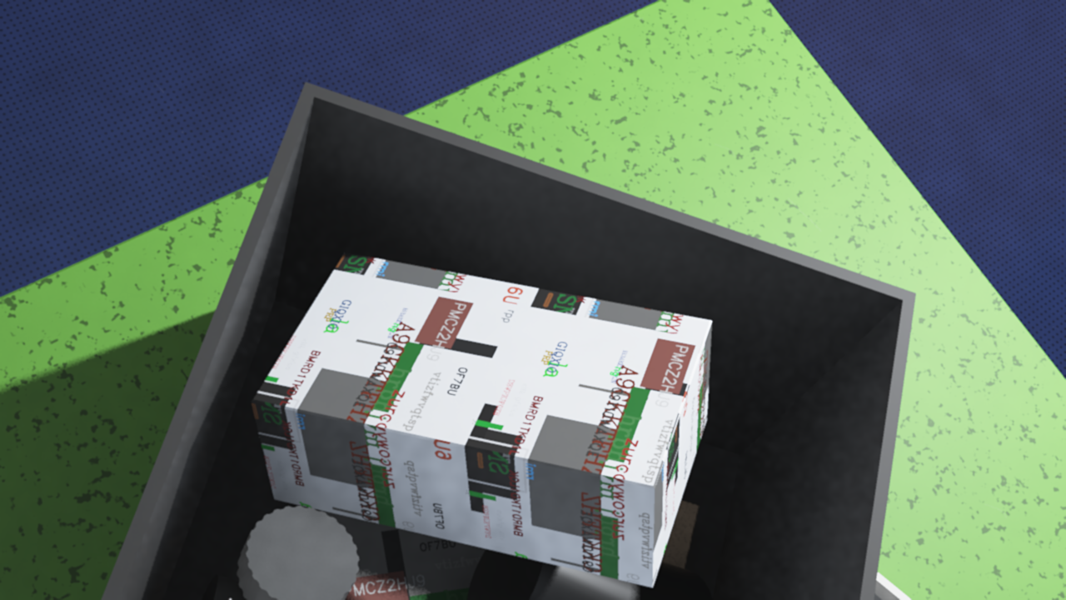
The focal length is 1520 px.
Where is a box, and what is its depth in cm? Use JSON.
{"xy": [489, 415], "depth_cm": 63.3}
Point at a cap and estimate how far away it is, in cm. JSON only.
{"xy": [297, 557], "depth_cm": 66.8}
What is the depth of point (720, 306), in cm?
75.5
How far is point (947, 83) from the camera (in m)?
2.16
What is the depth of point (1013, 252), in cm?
206.3
